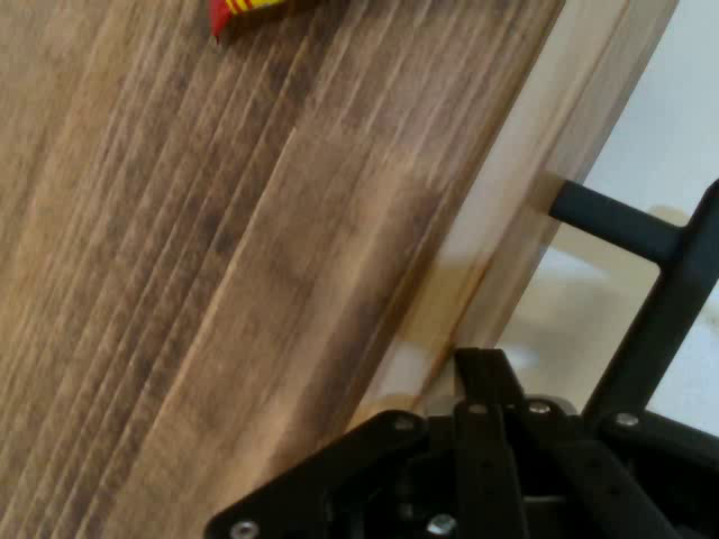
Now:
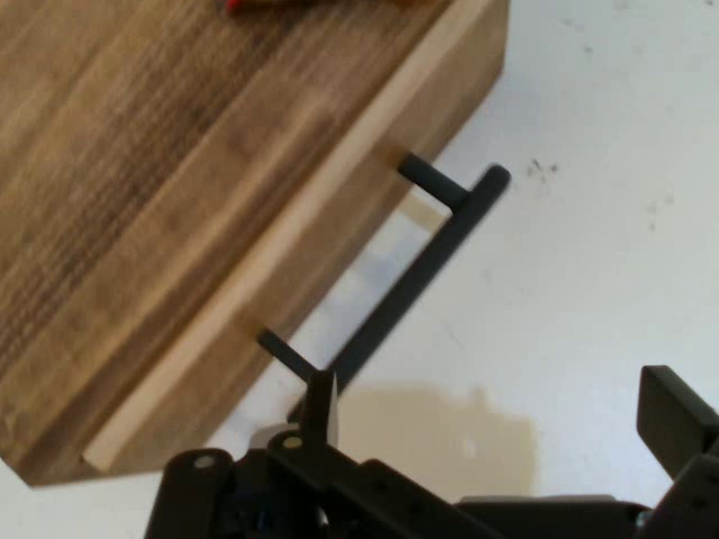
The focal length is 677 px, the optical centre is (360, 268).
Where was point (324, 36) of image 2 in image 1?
[389, 41]
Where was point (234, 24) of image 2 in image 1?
[234, 55]
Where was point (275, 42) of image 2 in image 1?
[308, 71]
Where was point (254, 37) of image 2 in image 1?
[271, 71]
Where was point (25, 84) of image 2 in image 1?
out of view
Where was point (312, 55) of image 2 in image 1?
[376, 82]
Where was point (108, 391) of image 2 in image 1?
out of view
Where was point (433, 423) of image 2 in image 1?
out of view
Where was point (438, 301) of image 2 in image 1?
hidden
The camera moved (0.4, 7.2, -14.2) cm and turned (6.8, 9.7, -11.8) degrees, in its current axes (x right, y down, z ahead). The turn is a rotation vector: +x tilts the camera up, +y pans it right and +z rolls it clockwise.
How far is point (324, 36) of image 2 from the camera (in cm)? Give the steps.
Same point in image 1: (389, 41)
Lens distortion: small
With the camera's turn undone = (389, 41) rotated by (-6.8, -9.7, 11.8) degrees = (312, 125)
Disparity in y = 125 − 36 = 89 px
Pixels from centre = 125 − 268 = -143 px
Depth = (focal length × move down − pixels from centre × move ahead) ÷ disparity = (677 × 7.2 − (-143) × (-14.2)) ÷ 89 = (4874.4 − 2030.6) ÷ 89 = 2843.8 ÷ 89 = 32.0 cm
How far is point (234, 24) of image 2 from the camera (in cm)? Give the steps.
Same point in image 1: (234, 55)
Lens distortion: small
With the camera's turn undone = (234, 55) rotated by (-6.8, -9.7, 11.8) degrees = (157, 100)
Disparity in x = 157 − 234 = -77 px
Pixels from centre = 157 − 360 = -203 px
Depth = (focal length × move right − pixels from centre × move ahead) ÷ disparity = (677 × 0.4 − (-203) × (-14.2)) ÷ (-77) = (270.8 − 2882.6) ÷ (-77) = -2611.8 ÷ (-77) = 33.9 cm
